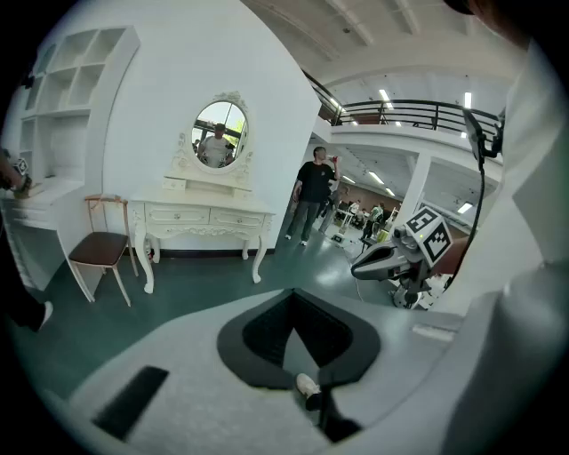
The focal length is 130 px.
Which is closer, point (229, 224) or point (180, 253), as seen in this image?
point (229, 224)

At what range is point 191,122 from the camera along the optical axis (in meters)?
0.81

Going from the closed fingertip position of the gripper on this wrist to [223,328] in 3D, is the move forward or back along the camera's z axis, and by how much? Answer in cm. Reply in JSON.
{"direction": "back", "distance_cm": 5.6}

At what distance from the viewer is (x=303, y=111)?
134.4 centimetres

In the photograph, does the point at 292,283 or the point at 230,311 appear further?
the point at 292,283

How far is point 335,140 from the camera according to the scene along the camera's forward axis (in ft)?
12.03

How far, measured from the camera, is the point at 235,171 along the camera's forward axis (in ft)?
4.05

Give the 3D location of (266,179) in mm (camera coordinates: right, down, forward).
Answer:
(-243, -554, 1501)

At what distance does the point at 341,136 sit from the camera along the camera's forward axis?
3.50 metres

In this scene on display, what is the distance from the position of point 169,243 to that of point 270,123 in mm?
1708

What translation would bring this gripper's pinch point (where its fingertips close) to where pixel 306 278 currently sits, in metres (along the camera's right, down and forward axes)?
(0.259, 0.676, 1.683)

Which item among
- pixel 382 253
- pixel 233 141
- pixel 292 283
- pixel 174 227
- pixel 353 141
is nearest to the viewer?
pixel 382 253

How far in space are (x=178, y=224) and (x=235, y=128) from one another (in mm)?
1023

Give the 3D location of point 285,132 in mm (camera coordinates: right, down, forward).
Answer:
(-16, -1085, 1366)

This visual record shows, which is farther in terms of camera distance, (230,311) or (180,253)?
(180,253)

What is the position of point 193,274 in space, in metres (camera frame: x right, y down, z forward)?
(-0.977, 0.498, 1.191)

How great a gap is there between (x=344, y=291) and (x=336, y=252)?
1298 mm

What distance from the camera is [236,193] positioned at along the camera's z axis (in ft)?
3.88

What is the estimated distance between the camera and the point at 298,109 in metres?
1.30

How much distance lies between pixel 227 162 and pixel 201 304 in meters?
1.34

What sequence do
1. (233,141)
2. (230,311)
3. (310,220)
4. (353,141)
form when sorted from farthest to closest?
(353,141)
(310,220)
(233,141)
(230,311)

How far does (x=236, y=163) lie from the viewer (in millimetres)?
1209

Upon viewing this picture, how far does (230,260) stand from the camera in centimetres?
161.6

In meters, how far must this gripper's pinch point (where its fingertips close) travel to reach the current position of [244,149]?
1.41

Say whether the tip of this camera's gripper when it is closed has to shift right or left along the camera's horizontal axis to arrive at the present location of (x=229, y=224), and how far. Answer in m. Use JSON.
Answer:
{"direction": "left", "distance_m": 0.461}

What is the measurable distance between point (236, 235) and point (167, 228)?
522 millimetres

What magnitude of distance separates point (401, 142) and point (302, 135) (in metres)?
2.77
